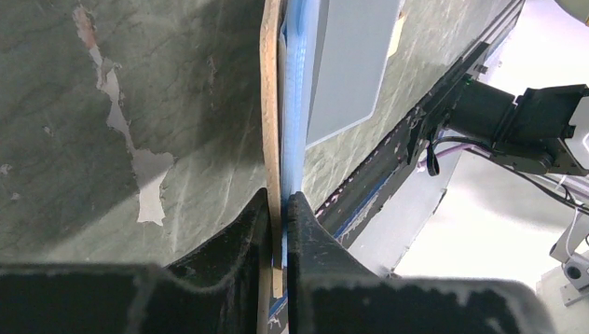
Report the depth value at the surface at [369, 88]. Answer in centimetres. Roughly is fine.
23 centimetres
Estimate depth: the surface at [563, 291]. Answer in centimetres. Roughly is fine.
83 centimetres
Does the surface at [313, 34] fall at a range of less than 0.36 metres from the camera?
Yes
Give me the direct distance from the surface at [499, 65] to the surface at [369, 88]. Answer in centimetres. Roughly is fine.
59 centimetres
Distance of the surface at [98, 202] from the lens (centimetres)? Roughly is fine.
13 centimetres
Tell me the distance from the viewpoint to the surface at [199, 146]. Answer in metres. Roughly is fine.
0.15 metres
